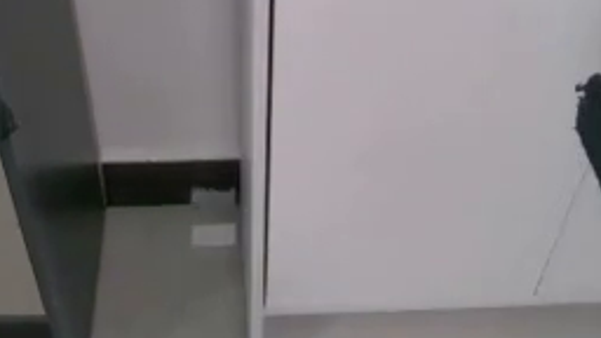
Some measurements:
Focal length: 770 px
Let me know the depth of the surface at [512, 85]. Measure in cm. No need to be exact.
Approximately 56 centimeters.
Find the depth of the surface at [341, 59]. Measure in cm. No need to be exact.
Approximately 53 centimeters.
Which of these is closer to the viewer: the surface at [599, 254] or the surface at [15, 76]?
The surface at [15, 76].
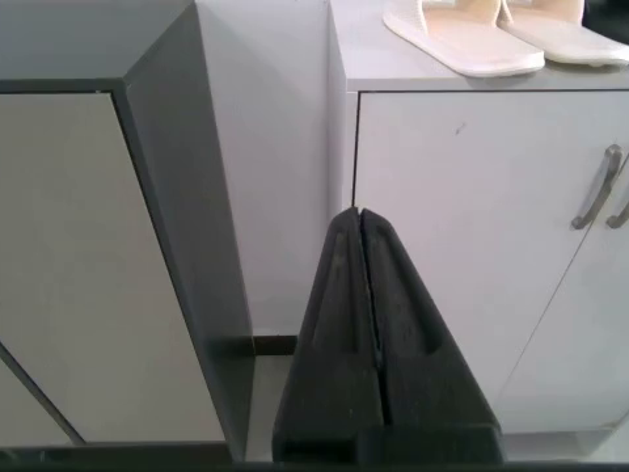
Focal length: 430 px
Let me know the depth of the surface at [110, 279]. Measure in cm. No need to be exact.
Approximately 49 centimeters.
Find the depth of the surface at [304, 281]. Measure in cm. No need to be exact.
Approximately 88 centimeters.
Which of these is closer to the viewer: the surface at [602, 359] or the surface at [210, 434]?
The surface at [602, 359].
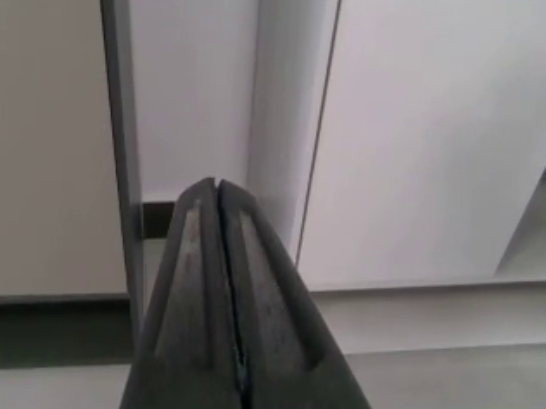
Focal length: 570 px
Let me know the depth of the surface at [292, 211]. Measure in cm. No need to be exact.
Approximately 63 centimeters.
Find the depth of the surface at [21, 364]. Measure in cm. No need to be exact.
Approximately 70 centimeters.
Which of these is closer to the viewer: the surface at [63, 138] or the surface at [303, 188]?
The surface at [63, 138].
